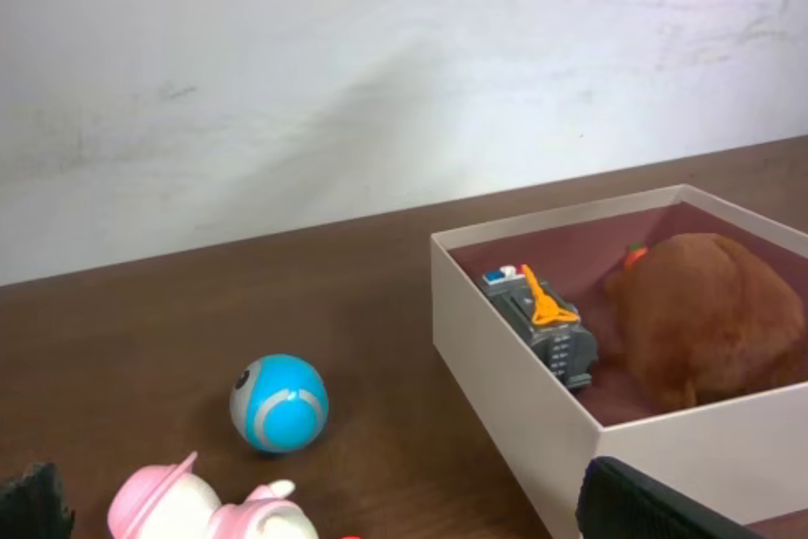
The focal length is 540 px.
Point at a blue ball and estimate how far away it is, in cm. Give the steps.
Position in the image: (278, 391)
Opposite edges: (280, 356), (280, 452)
Apparent span = 452 - 356 = 96 px
Real span ~ 5.6 cm
Depth = focal length * real span / apparent span = 540 * 5.6 / 96 = 31.5 cm
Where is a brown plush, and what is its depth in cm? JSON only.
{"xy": [708, 308], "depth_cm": 29.7}
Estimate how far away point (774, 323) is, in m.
0.285
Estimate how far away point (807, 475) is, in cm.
24.1
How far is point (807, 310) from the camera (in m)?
0.302
